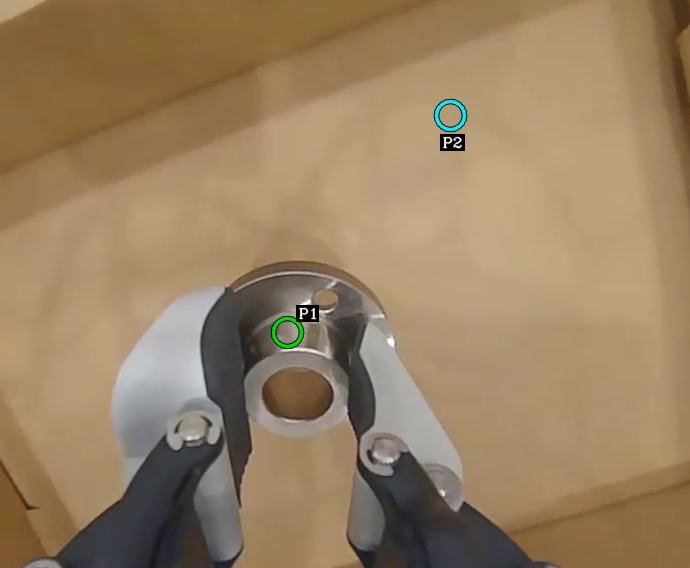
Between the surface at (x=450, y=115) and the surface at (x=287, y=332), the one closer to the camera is the surface at (x=287, y=332).
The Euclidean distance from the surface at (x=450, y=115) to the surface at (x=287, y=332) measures 89 millimetres.
